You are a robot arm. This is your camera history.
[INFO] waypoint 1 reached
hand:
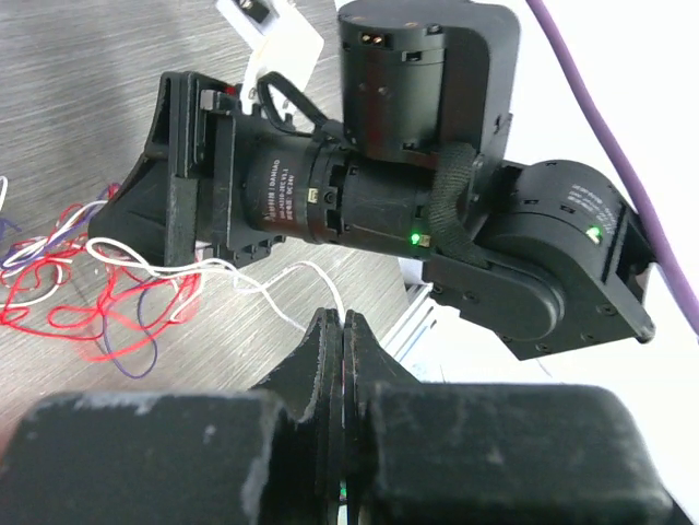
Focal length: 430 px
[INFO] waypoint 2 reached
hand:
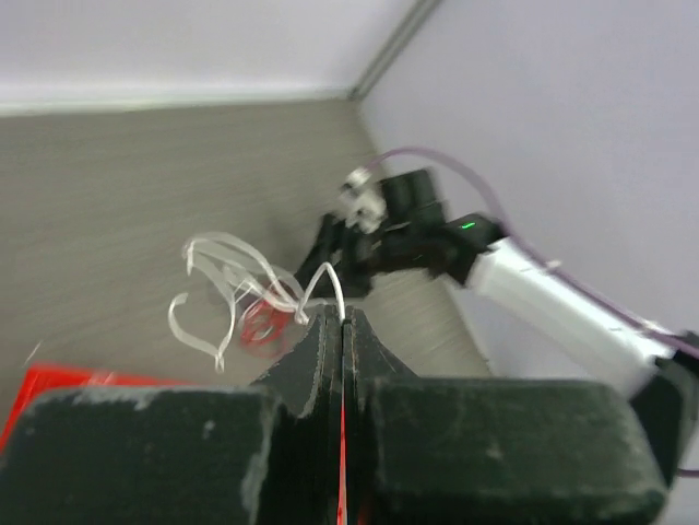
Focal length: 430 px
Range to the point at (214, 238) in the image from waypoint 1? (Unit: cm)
22.0
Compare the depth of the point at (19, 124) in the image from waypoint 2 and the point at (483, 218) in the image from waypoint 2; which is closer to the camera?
point at (483, 218) in the image from waypoint 2
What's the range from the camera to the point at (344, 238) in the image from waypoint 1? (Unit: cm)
21.6
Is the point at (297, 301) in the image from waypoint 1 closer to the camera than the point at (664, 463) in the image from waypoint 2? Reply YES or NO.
NO.
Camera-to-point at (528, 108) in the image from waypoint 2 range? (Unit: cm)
71.0
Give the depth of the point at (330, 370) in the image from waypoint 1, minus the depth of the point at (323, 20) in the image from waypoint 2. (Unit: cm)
-64.0
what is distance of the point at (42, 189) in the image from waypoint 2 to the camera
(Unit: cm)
55.9
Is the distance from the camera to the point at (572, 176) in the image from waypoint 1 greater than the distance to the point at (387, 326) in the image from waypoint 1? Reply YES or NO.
NO.
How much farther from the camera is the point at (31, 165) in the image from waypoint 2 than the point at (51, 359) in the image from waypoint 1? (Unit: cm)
26.2
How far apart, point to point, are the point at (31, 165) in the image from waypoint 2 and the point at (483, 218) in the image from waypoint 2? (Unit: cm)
58.6
